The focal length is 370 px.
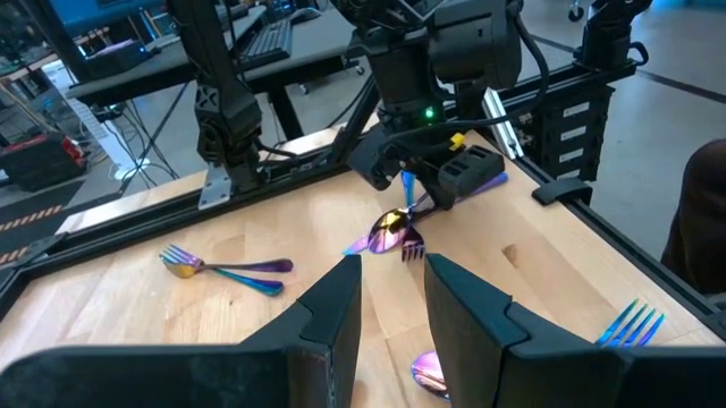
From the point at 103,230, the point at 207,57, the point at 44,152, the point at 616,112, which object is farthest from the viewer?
the point at 44,152

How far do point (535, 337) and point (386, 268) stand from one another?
34.1cm

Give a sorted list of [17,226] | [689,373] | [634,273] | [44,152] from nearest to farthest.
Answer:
[689,373] → [634,273] → [17,226] → [44,152]

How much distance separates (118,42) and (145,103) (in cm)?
326.0

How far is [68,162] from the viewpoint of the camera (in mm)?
3280

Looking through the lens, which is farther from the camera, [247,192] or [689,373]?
[247,192]

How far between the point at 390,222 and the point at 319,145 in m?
0.287

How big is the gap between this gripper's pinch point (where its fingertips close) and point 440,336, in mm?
22

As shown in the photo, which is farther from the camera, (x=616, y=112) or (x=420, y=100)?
(x=616, y=112)

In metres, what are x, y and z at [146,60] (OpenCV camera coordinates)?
(-0.602, -0.404, 1.000)

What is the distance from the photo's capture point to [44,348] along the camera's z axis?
433 mm

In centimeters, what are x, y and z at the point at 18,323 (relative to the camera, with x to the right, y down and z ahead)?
(-46.0, 15.4, 48.2)

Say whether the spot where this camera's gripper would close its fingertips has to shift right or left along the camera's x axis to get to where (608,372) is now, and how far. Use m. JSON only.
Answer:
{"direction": "right", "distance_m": 0.017}

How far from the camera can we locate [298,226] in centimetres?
49.8

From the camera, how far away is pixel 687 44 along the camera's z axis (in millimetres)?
2321

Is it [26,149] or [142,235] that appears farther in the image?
[26,149]

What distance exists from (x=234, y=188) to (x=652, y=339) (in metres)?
0.533

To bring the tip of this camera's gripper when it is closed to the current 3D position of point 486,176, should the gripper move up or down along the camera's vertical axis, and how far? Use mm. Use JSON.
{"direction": "up", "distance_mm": 47}

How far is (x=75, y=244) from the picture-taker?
23.18 inches

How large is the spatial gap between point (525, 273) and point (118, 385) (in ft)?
1.182

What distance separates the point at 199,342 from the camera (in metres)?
0.380

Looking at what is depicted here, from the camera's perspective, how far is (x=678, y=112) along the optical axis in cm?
180.1

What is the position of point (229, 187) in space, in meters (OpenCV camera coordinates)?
(-0.215, -0.032, 0.577)

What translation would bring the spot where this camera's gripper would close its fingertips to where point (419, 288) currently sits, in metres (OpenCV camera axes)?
(0.042, 0.061, 0.256)

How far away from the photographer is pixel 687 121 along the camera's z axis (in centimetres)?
172.9

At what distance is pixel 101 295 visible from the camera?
0.484 meters

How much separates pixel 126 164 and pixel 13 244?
0.902 meters
